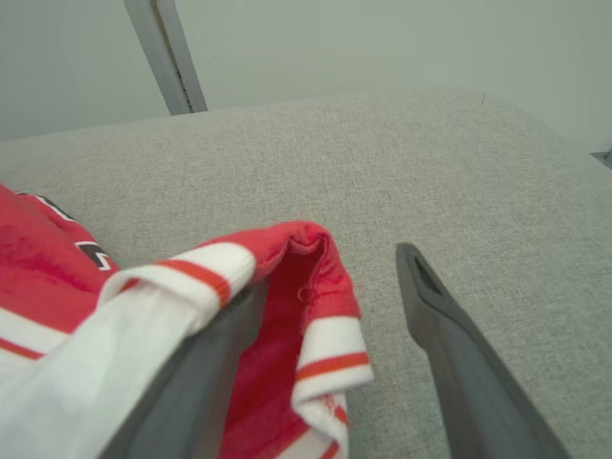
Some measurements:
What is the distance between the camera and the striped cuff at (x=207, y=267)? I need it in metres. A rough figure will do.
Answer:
The striped cuff at (x=207, y=267) lies at roughly 0.08m from the camera.
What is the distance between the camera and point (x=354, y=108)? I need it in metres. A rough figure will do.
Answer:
Point (x=354, y=108) lies at roughly 0.31m from the camera.
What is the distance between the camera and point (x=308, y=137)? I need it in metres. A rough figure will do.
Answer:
Point (x=308, y=137) lies at roughly 0.27m from the camera.
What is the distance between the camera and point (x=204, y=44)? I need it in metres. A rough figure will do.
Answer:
Point (x=204, y=44) lies at roughly 0.55m from the camera.
